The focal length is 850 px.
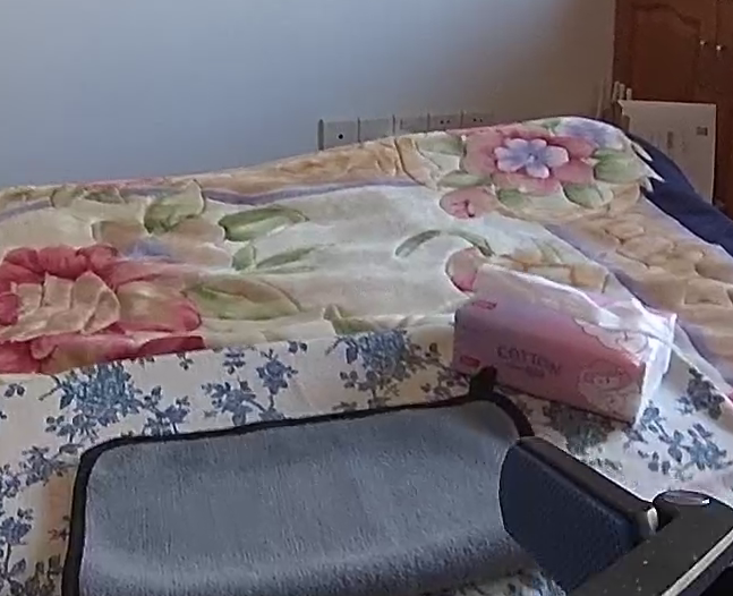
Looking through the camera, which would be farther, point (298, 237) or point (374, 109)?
point (374, 109)

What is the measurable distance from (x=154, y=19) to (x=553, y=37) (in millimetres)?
958

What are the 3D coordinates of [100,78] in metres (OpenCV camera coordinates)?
(-0.559, -0.466, 1.687)

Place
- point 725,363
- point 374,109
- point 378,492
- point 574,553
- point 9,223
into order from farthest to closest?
point 374,109 > point 9,223 > point 725,363 > point 378,492 > point 574,553

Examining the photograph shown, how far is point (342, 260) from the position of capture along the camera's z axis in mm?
903

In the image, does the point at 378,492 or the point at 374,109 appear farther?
the point at 374,109

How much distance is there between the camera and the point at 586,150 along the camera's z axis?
3.779ft

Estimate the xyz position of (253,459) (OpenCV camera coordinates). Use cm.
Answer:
(-7.3, 10.8, 55.1)

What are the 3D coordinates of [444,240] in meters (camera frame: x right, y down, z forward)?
(0.087, -0.063, 0.937)

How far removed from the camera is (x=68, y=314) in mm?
786

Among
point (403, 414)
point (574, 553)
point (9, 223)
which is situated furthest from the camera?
point (9, 223)

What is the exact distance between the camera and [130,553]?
0.455 meters

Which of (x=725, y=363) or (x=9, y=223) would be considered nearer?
(x=725, y=363)

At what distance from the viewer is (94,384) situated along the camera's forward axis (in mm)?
643

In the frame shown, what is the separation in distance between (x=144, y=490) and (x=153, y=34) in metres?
1.384

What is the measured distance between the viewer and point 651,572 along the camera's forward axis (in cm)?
8.4

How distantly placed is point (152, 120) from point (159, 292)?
40.82 inches

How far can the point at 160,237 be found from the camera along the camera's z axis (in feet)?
3.080

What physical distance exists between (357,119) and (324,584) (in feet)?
5.174

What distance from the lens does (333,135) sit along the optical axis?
6.254ft

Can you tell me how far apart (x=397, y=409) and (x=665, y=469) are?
0.656 ft

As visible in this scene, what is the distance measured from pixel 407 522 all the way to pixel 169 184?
67.9cm

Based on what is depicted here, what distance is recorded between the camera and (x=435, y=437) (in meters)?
0.574
